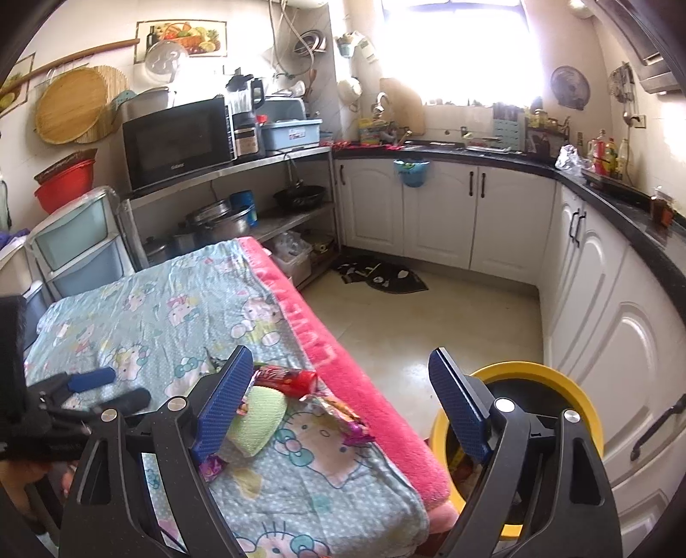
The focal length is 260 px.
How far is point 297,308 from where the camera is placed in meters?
0.44

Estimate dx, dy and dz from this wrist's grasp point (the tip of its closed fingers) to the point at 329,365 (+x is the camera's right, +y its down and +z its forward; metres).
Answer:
(-0.015, 0.071, 0.201)

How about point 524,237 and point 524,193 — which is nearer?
point 524,193

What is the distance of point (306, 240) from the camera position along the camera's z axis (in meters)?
1.54

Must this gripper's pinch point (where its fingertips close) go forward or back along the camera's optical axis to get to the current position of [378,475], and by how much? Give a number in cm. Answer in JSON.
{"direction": "forward", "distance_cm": 6.7}

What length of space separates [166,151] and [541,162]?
1.73 meters

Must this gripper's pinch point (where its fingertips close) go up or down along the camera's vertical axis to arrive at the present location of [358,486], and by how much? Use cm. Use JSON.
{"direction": "down", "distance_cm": 15.2}

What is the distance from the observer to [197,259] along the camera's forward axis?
659 millimetres

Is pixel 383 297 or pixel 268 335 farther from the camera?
pixel 383 297

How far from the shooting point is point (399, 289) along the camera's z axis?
144.4cm

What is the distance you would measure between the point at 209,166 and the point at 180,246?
0.45 metres

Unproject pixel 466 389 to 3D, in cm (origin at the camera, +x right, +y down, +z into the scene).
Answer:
(4.4, 3.8, 7.9)

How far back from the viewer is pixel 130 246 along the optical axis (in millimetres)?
716

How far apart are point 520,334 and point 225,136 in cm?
150.1

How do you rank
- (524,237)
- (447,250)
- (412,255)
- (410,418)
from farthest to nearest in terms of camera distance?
(412,255), (447,250), (524,237), (410,418)

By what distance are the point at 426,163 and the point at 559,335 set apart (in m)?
0.97

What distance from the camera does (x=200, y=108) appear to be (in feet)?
2.20

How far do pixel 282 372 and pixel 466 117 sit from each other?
6.103ft

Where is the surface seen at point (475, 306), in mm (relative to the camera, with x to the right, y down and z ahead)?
(709, 125, 1253)

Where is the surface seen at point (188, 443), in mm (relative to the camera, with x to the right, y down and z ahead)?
(-43, 46, 55)

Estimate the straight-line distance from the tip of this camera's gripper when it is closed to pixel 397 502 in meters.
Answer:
0.17

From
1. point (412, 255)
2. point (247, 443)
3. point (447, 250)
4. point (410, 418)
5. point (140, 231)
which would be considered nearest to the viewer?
point (247, 443)

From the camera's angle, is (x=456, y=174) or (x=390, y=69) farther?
(x=390, y=69)

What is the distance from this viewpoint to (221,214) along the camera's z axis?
1083mm

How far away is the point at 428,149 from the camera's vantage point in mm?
1239

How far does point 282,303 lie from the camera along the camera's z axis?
44.8 centimetres

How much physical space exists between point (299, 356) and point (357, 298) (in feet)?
3.56
